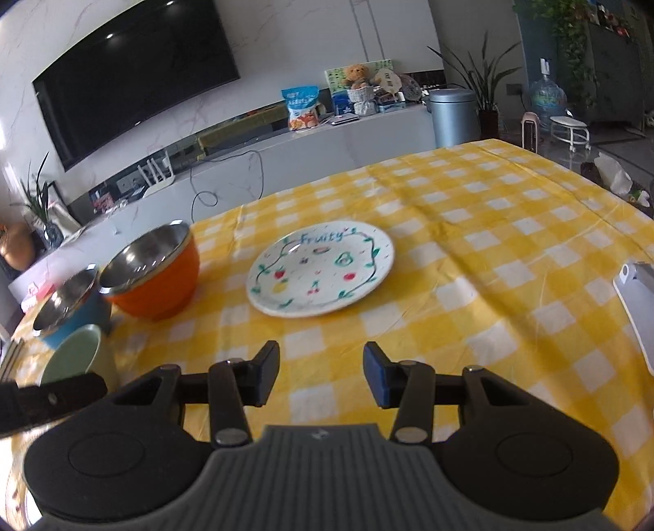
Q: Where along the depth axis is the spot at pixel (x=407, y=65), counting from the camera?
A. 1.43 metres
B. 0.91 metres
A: A
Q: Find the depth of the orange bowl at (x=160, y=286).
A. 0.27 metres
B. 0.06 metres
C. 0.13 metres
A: A
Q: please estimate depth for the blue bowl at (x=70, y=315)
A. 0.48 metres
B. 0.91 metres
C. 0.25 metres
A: C
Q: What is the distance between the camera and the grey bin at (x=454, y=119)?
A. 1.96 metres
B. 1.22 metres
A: B
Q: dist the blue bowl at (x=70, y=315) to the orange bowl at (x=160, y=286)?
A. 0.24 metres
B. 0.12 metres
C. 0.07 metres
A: B
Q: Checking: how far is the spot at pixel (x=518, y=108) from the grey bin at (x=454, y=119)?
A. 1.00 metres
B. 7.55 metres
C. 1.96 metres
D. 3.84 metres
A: A
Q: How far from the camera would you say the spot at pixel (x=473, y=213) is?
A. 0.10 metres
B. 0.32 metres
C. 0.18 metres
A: B
